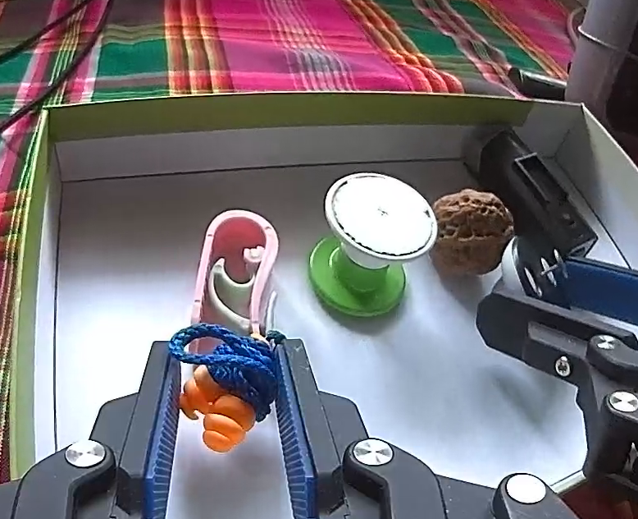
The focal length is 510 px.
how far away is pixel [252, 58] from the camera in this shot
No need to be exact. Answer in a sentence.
The picture puts pixel [252, 58] at a depth of 25 centimeters.

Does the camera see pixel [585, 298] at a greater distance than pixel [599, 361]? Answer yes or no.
Yes

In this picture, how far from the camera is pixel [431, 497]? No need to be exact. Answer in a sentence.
The distance between the camera and pixel [431, 497] comes out to 7 centimeters.

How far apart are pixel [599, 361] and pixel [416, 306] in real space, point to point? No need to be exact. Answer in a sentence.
A straight line from pixel [599, 361] to pixel [416, 306] would be 7 centimeters long.

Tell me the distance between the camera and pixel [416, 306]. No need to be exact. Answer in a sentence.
The range from the camera to pixel [416, 306] is 17 centimeters.

